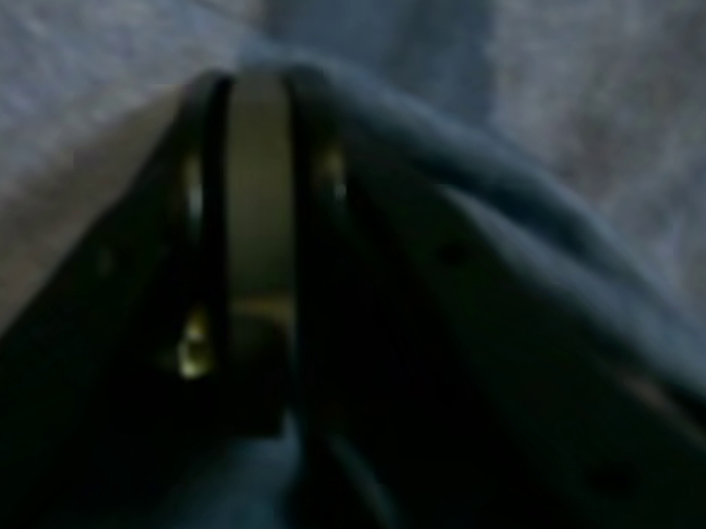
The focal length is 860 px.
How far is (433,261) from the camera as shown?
0.080 metres

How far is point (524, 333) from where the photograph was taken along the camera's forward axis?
2.84 inches

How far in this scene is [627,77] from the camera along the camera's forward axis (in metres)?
0.137

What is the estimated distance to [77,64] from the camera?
0.118 metres

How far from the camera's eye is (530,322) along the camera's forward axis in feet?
0.241

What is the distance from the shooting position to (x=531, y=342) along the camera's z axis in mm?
71

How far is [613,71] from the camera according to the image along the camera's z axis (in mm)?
136

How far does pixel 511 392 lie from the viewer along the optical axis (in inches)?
2.59
